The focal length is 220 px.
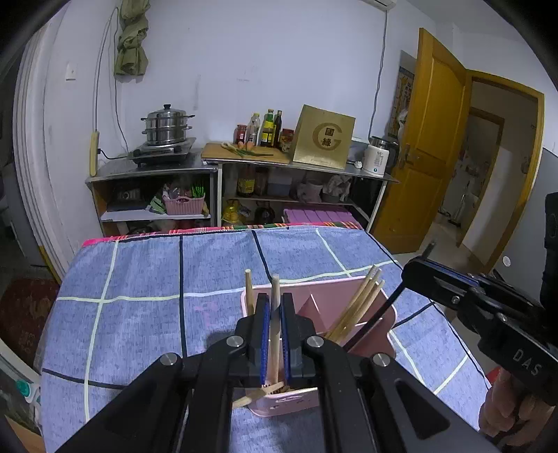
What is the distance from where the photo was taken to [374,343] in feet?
0.671

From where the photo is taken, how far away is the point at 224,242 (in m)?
0.447

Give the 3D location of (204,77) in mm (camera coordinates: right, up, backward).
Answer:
(-461, 1059, -995)

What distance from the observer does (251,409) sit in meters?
0.201

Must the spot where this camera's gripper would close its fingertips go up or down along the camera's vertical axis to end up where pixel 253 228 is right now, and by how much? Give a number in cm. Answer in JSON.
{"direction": "up", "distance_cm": 6.9}

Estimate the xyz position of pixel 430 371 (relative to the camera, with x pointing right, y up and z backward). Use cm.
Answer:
(26.3, -21.9, -24.5)

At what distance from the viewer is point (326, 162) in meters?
1.081

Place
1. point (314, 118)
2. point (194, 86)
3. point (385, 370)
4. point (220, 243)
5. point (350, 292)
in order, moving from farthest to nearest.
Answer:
point (194, 86) → point (314, 118) → point (220, 243) → point (350, 292) → point (385, 370)

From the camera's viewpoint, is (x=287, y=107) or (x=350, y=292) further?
(x=287, y=107)

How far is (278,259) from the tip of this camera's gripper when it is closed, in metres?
0.307

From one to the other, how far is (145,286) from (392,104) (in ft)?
6.401

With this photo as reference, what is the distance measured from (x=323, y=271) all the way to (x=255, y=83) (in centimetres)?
129.8

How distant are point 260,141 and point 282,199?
43.3 cm

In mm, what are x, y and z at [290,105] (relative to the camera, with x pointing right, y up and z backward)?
(94, 934, -1226)

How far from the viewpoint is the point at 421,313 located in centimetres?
35.2

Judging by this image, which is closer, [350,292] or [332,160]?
[350,292]

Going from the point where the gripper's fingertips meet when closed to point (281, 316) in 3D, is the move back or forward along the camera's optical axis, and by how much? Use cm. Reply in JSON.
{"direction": "back", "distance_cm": 2.8}

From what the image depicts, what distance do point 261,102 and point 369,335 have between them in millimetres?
1431

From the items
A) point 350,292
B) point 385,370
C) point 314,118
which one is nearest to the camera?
point 385,370

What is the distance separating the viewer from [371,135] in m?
1.443

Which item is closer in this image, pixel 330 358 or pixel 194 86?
pixel 330 358

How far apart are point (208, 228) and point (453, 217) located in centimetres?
417.9

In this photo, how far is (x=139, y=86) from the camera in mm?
889

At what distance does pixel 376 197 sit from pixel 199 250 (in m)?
1.260

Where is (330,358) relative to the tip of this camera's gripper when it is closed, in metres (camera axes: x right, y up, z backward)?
(0.020, -0.007, 0.062)

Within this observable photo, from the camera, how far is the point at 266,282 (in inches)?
15.12

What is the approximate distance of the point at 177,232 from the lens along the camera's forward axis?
18.30 inches
